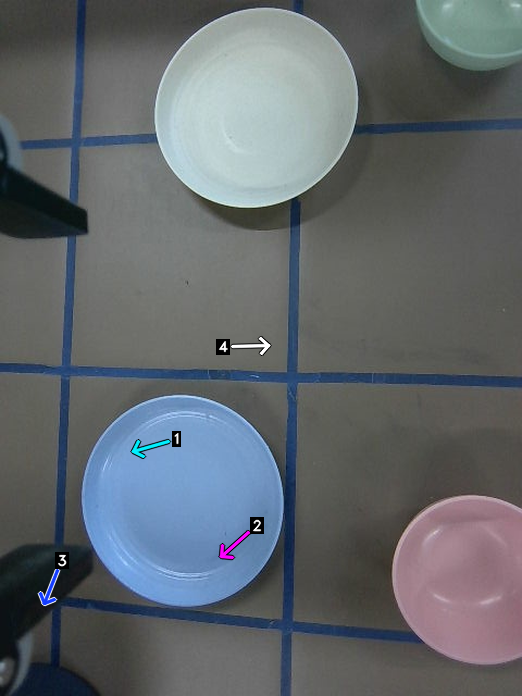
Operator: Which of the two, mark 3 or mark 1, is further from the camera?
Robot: Mark 1
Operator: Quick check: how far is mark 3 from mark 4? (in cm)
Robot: 39.4 cm
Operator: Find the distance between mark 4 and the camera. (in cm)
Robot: 50.2 cm
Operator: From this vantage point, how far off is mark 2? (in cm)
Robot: 49.6 cm
